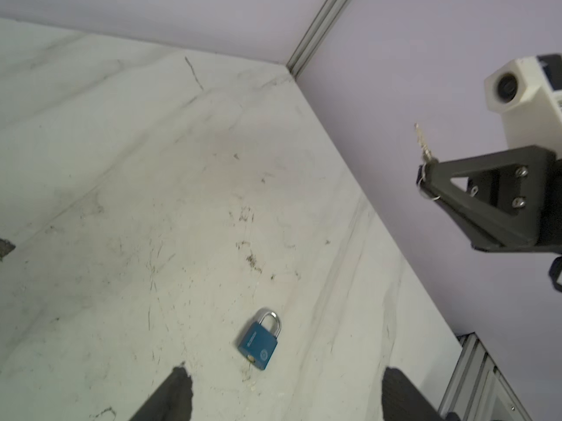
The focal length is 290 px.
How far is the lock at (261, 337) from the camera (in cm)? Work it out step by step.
Real size: about 3.8 cm
Opposite edges: (248, 329), (276, 346)
Apparent size = sqrt((276 - 248)^2 + (346 - 329)^2) = 33 px
Depth = focal length * real size / apparent size = 290 * 3.8 / 33 = 33.4 cm
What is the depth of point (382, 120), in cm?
65.5
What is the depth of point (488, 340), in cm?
62.2
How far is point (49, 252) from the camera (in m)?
0.272
